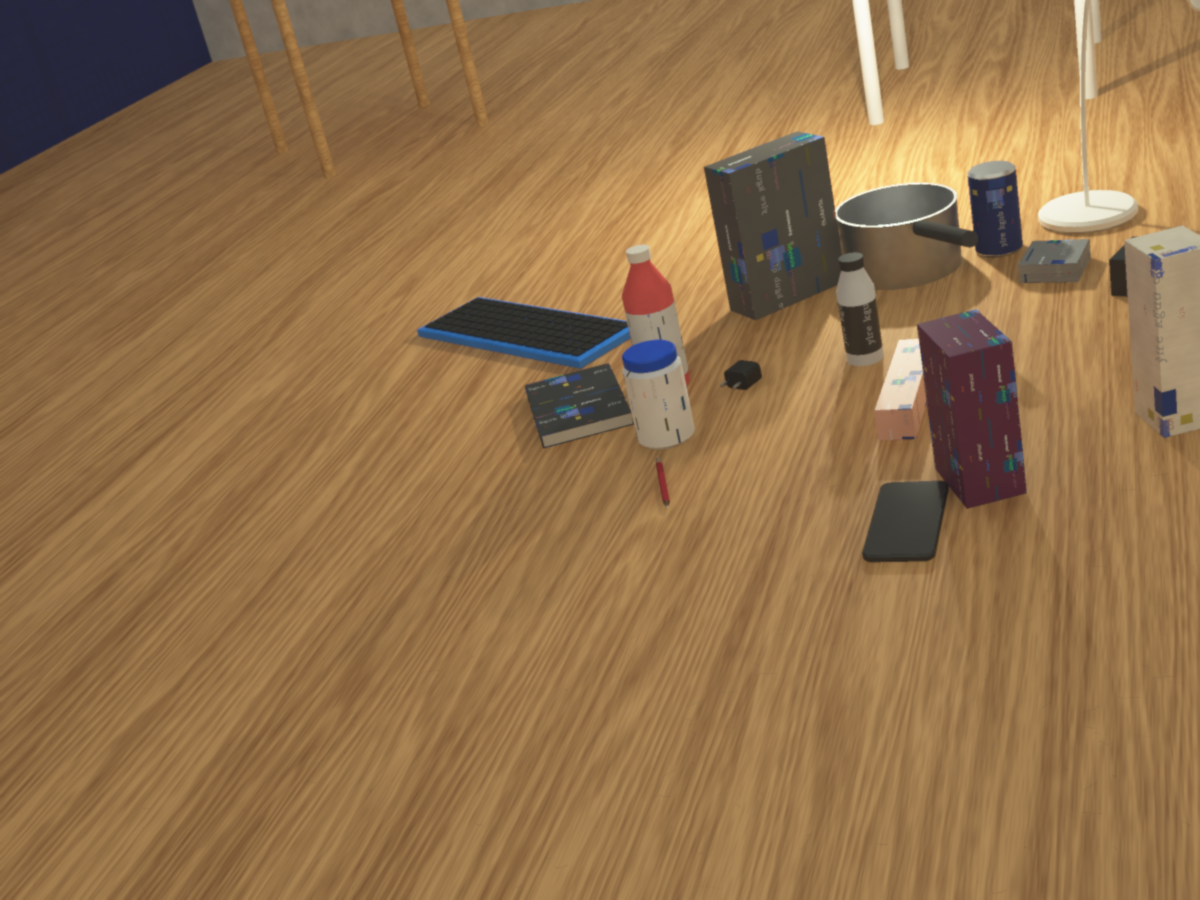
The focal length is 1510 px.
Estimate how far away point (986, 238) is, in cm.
211.2
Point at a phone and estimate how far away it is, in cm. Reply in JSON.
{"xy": [906, 522], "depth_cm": 153.2}
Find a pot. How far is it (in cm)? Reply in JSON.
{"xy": [907, 242], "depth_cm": 206.1}
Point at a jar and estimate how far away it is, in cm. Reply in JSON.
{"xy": [657, 394], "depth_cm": 177.2}
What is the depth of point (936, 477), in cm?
161.6
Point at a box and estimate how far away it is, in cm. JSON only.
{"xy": [775, 224], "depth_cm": 207.2}
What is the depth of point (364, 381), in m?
2.213
